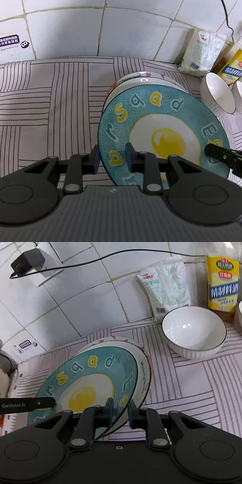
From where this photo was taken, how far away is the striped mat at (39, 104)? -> 22.1cm.
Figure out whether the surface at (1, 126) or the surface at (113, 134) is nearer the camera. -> The surface at (113, 134).
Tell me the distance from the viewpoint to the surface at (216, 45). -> 26.6cm.
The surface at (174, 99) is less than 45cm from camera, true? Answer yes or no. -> Yes.
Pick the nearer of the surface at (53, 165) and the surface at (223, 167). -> The surface at (53, 165).
